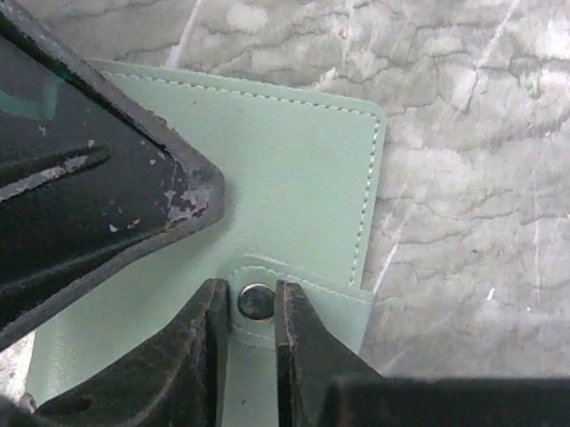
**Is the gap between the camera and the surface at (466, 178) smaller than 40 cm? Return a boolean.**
true

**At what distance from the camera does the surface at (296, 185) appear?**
16.1 cm

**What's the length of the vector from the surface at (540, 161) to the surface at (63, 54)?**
13.1 cm

